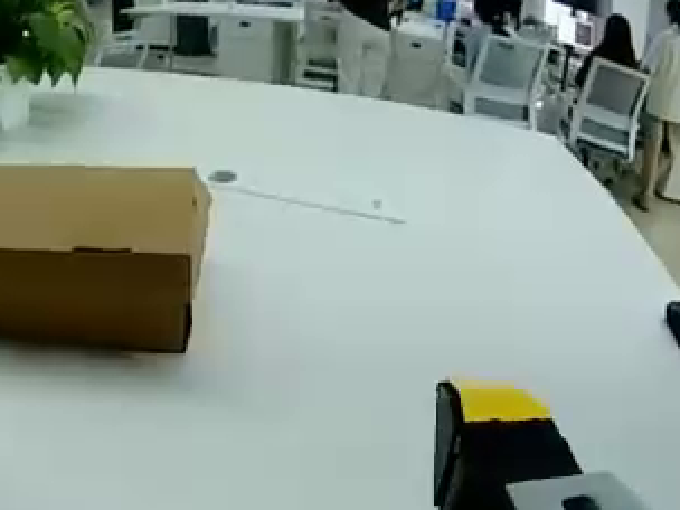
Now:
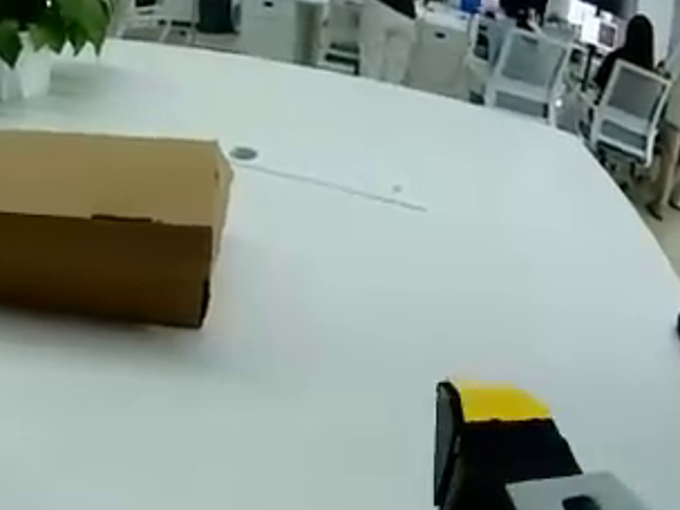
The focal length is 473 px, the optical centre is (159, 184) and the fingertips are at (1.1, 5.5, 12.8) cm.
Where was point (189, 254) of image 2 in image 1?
[169, 282]
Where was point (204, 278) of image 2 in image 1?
[186, 303]
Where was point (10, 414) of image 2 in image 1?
[0, 442]
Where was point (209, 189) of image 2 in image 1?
[187, 215]
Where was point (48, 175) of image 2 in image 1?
[28, 209]
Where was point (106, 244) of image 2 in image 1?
[88, 276]
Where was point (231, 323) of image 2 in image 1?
[215, 345]
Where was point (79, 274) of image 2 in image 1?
[63, 304]
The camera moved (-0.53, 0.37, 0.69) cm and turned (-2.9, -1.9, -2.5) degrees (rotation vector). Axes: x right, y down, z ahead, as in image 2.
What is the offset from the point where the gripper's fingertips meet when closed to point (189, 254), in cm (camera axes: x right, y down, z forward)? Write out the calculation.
Match in image 1: (169, 282)
Lens distortion: small
Without the rotation = (169, 282) rotated by (2.9, 1.9, 2.5) degrees = (181, 258)
Parallax in x = 181 - 189 = -8 px, too small to triangulate
Depth by eye: about 31.5 cm
Right of the camera = (x - centre x) * depth / focal length = (189 - 159) * 31.5 / 473 = 2.0 cm
Down from the camera = (y - centre y) * depth / focal length = (254 - 184) * 31.5 / 473 = 4.7 cm
Offset = (right, down, depth) - fingertips = (2.0, 4.7, 31.5) - (1.1, 5.5, 12.8) = (0.9, -0.8, 18.7) cm
Would closing now pinch that exact spot? no
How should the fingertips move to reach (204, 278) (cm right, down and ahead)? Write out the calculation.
Match in image 1: (186, 303)
Lens distortion: small
Without the rotation = (186, 303) rotated by (2.9, 1.9, 2.5) degrees = (197, 279)
Parallax in x = 197 - 204 = -7 px, too small to triangulate
Depth by eye: about 32.4 cm
Right of the camera: about 3.2 cm
Down from the camera: about 6.6 cm
Offset = (right, down, depth) - fingertips = (3.2, 6.6, 32.4) - (1.1, 5.5, 12.8) = (2.1, 1.1, 19.6) cm
Would closing now pinch that exact spot? no
